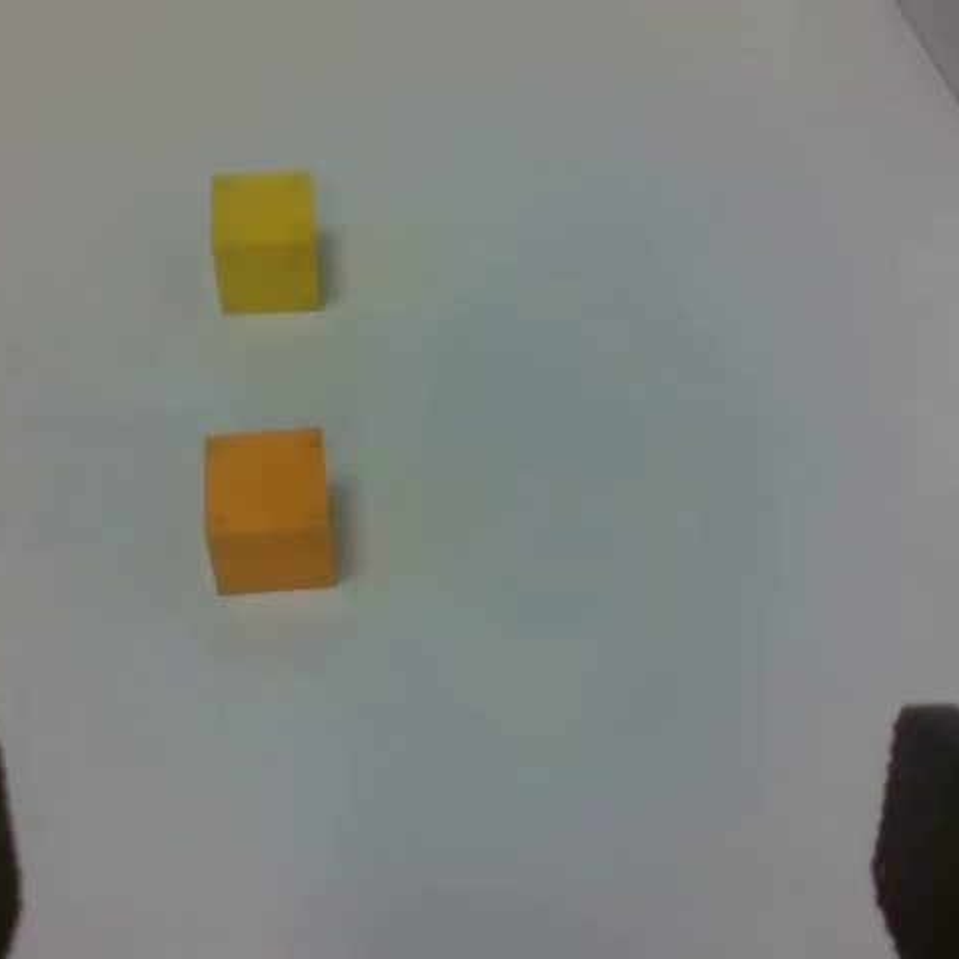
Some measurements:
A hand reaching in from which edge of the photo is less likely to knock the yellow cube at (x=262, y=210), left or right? right
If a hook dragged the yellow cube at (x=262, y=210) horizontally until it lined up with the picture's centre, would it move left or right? right
